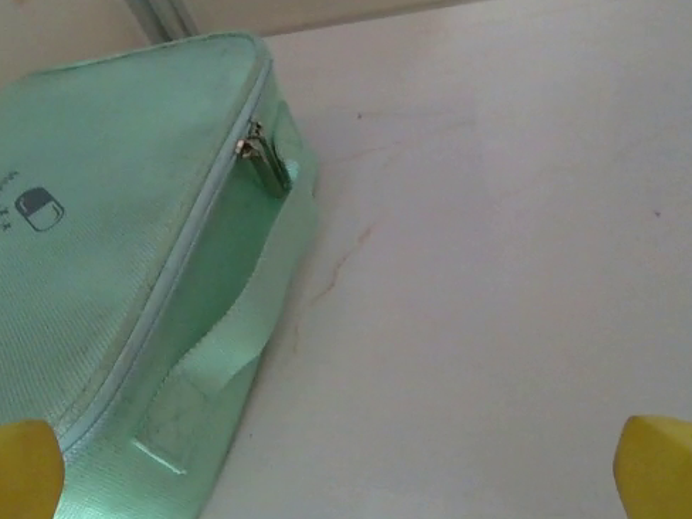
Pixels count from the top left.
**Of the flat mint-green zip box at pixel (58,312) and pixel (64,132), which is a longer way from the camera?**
pixel (64,132)

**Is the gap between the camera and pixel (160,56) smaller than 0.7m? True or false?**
true

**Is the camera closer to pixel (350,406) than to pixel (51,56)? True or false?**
true

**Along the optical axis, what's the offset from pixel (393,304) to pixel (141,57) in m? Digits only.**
0.046

